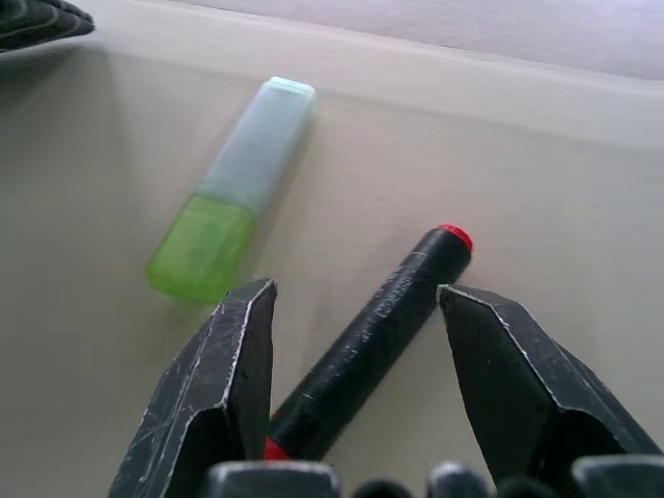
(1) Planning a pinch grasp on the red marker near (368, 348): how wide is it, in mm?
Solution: 17 millimetres
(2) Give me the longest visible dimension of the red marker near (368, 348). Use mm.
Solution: 86 millimetres
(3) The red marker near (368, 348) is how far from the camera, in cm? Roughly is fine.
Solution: 12 centimetres
